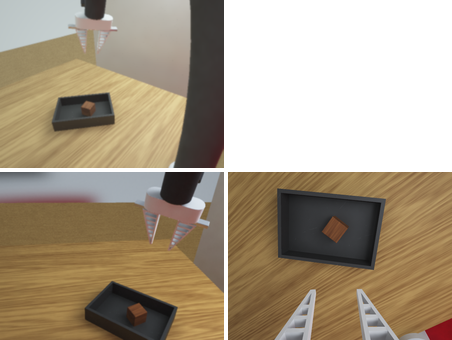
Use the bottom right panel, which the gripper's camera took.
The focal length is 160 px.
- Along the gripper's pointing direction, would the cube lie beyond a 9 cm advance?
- yes
